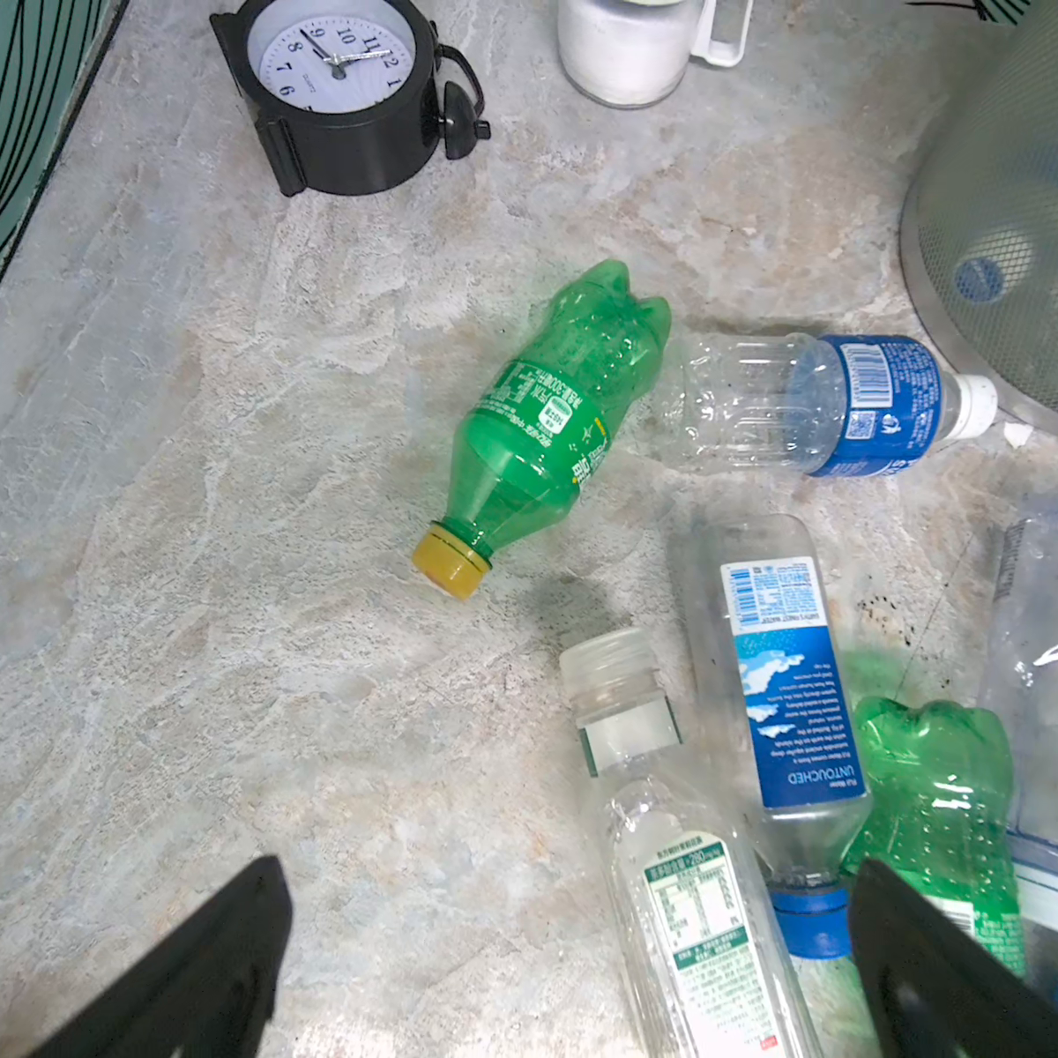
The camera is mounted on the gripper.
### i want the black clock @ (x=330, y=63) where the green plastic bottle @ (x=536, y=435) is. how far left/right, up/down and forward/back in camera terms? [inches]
4.4 inches to the right, then 7.7 inches down, then 2.7 inches back

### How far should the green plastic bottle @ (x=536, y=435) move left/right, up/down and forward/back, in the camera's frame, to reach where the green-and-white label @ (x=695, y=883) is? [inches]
2.3 inches to the right, then 6.0 inches down, then 1.5 inches back

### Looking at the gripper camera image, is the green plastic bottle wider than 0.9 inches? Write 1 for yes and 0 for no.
1

